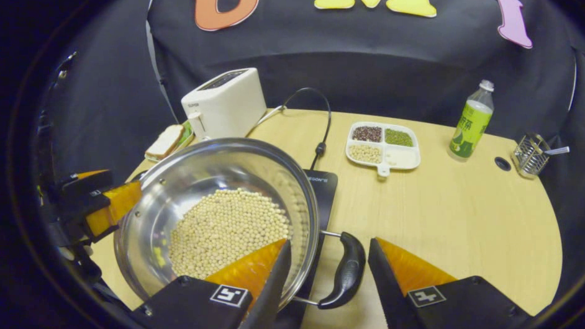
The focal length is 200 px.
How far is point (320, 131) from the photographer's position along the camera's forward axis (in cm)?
49.4

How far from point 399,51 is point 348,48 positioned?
155mm

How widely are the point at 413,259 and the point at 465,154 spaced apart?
1.307 feet

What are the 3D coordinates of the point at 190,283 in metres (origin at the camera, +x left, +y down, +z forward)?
(0.055, 0.066, 0.073)

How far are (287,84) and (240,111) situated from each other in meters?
0.249

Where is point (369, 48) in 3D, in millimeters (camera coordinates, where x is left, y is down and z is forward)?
(-205, -390, 459)

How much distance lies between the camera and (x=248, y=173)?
10.94 inches

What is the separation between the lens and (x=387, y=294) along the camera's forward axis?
0.258 feet

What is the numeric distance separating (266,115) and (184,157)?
0.352 m

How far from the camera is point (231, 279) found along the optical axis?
0.091 meters

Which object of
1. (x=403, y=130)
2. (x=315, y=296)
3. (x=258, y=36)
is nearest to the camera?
(x=315, y=296)

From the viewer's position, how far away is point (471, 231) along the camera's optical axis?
0.719 ft

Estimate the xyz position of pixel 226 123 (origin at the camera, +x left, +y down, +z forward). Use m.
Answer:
(0.149, -0.101, 0.423)

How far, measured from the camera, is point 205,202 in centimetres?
27.4

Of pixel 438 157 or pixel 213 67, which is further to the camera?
pixel 213 67

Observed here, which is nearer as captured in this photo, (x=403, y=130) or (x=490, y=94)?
(x=490, y=94)

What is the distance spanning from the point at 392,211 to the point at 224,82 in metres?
0.498

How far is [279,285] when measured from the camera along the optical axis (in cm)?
10.1

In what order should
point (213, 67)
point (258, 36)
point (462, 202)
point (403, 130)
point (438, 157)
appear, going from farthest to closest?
point (213, 67) > point (258, 36) > point (403, 130) > point (438, 157) > point (462, 202)

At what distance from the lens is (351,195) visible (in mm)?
339

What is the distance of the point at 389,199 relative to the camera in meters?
0.314

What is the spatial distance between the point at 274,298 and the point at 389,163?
1.164 feet
